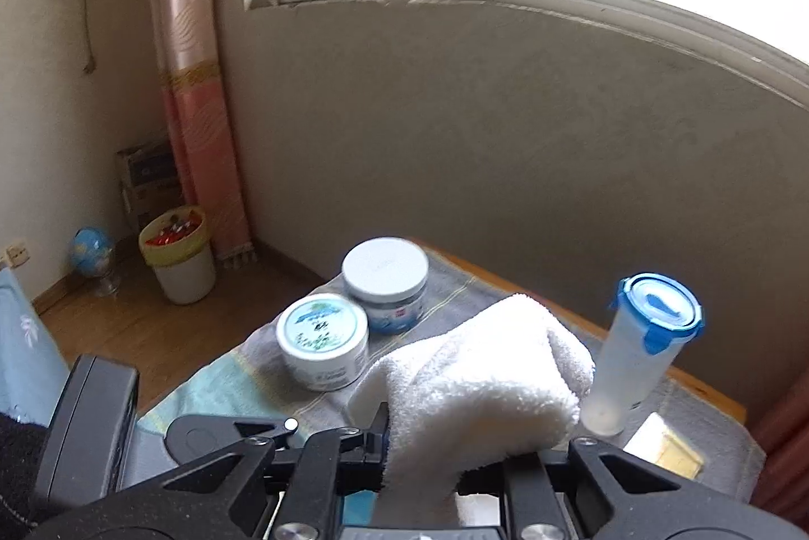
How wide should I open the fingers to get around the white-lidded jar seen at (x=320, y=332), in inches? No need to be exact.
4 inches
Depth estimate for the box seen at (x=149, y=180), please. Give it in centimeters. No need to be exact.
124 centimeters
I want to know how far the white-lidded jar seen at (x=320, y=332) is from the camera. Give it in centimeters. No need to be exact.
43 centimeters
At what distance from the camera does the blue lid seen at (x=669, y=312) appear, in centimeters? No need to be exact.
30 centimeters
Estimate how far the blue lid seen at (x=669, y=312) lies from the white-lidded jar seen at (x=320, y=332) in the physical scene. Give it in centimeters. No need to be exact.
33 centimeters
